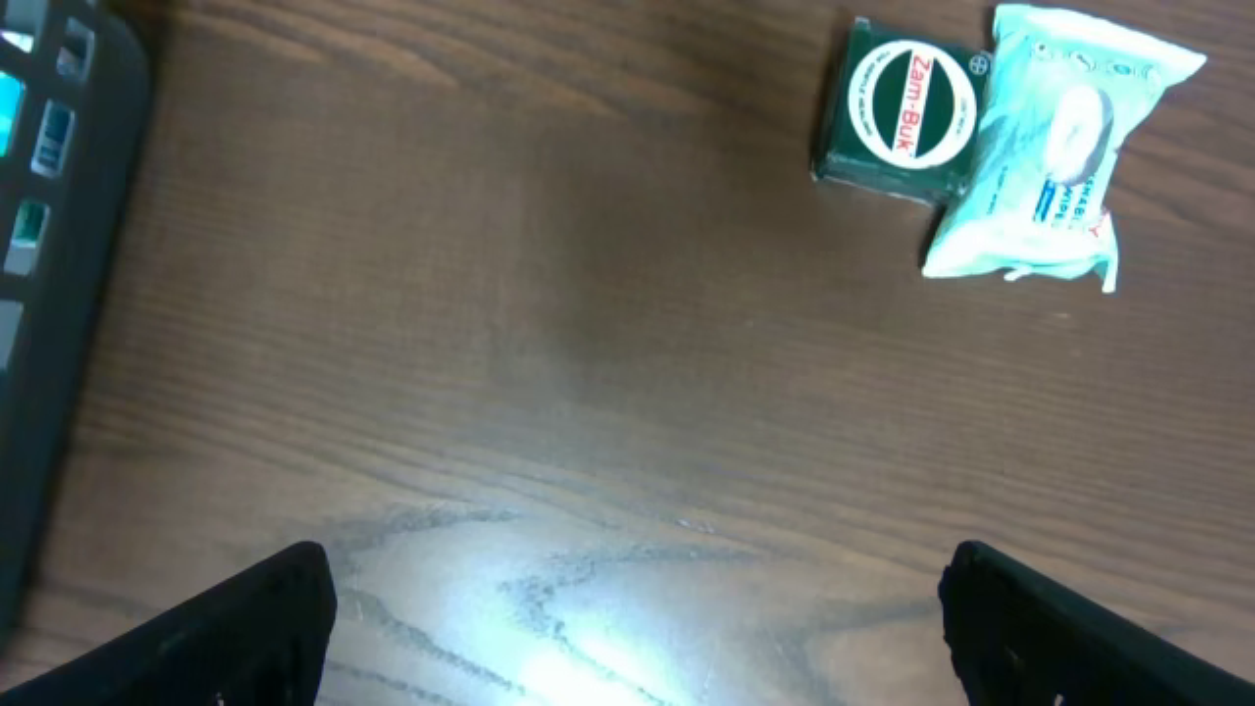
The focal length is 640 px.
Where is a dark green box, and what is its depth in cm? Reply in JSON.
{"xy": [895, 146], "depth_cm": 26.5}
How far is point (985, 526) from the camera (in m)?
0.28
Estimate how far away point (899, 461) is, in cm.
28.3
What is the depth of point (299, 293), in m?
0.28
